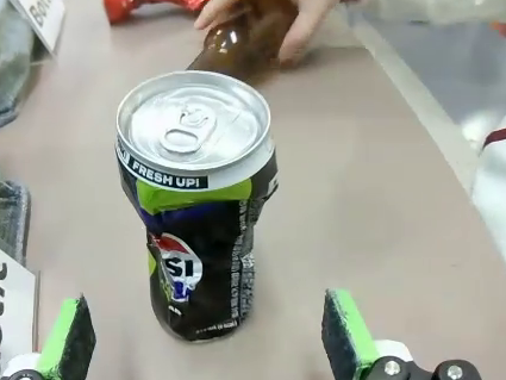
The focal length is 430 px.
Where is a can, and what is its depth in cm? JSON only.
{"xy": [195, 149], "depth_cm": 13.9}
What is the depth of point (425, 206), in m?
0.275
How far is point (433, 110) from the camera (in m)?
1.747
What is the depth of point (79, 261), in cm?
26.0
